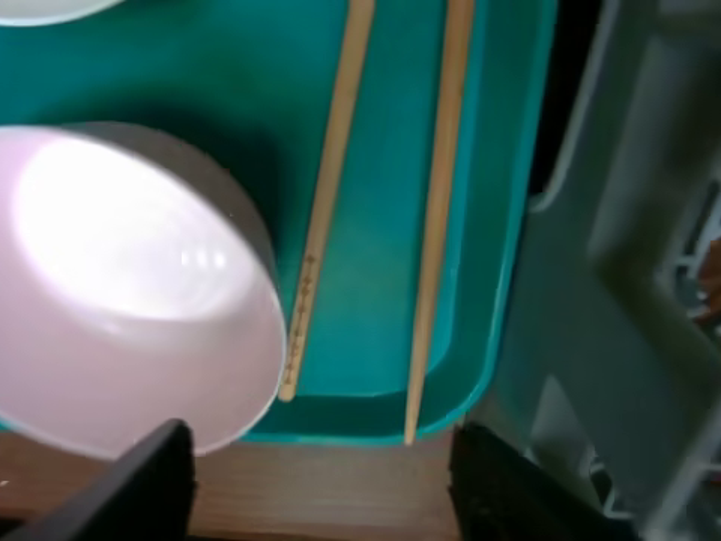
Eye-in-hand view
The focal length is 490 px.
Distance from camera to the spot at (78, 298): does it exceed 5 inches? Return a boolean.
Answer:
true
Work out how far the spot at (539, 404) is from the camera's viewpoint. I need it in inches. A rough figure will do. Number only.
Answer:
6
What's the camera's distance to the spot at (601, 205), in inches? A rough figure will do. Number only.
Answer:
4
